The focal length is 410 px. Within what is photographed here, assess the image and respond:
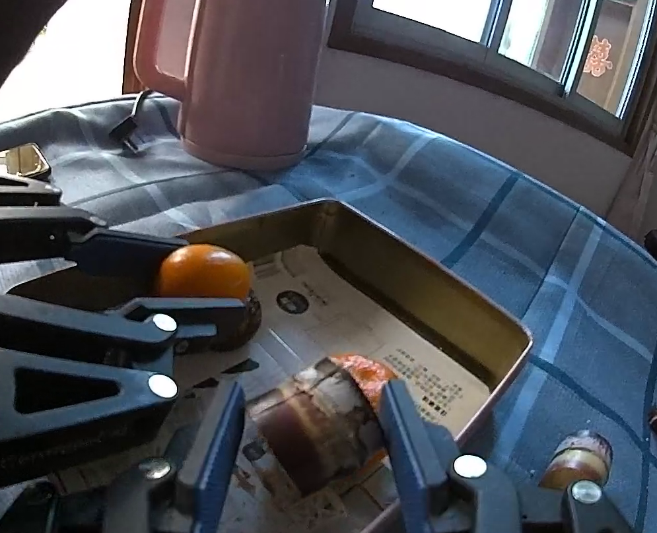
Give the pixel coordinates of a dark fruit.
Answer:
(248, 322)

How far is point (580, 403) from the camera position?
0.21m

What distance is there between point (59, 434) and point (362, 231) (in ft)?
0.66

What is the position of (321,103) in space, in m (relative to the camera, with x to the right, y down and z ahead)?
(-0.016, -0.486, 1.139)

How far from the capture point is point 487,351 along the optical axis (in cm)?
20.1

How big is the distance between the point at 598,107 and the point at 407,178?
1.90 meters

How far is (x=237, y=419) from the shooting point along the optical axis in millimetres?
105

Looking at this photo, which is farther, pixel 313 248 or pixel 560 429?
pixel 313 248

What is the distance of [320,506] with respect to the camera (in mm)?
134

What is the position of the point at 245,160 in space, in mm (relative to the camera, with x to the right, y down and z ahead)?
(-79, -103, 376)

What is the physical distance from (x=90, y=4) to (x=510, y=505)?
1.23 metres

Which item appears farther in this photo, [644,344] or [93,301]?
[644,344]

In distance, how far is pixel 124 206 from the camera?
26.7cm

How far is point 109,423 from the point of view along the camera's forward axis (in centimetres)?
7.2

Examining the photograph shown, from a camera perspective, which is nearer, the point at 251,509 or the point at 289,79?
the point at 251,509

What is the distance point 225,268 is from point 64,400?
91 mm

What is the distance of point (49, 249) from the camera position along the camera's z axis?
12.2 cm

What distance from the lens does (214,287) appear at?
0.494 ft
